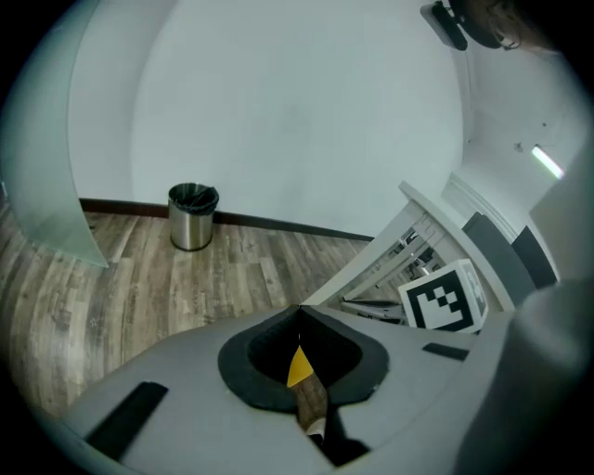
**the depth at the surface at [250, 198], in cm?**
89.4 centimeters

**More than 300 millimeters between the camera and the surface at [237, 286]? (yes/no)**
yes

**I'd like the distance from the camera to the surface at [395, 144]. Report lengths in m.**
1.001 meters

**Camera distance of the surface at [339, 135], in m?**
0.797 meters

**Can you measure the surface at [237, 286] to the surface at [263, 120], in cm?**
87.2 centimeters

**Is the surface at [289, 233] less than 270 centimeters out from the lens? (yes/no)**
yes

